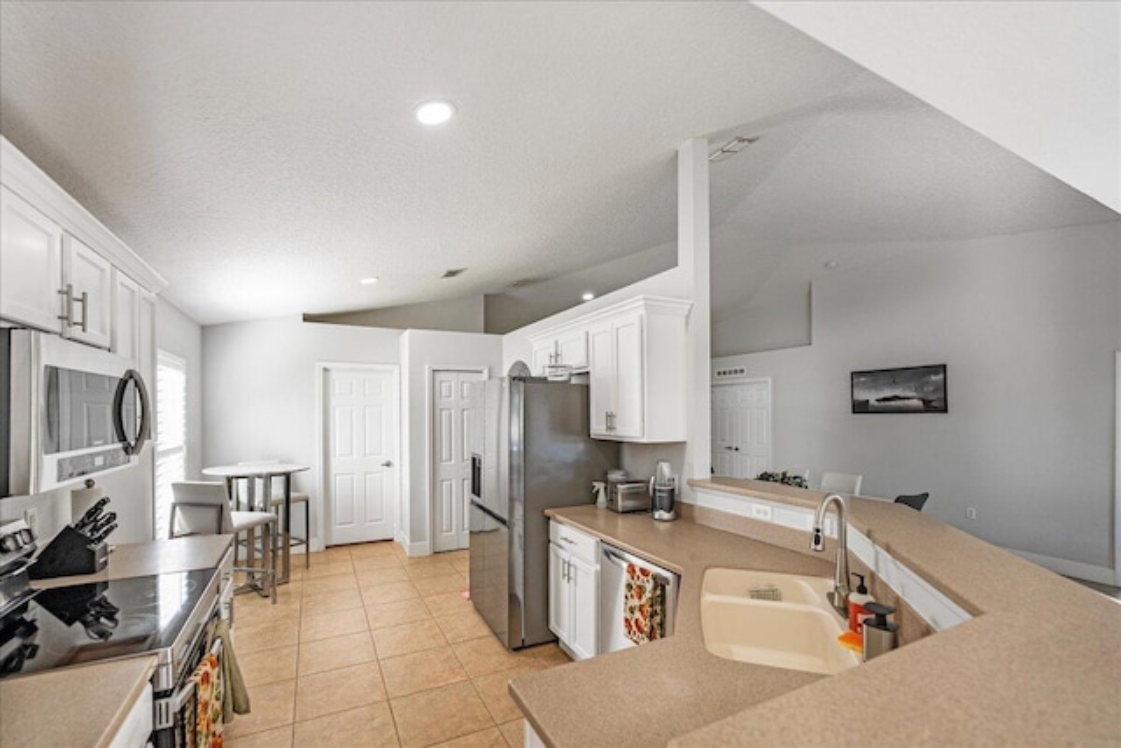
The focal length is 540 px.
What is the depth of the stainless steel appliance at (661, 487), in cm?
327.1
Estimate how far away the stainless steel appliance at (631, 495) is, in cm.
338.1
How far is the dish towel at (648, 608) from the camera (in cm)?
249.0
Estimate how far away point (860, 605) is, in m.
1.536
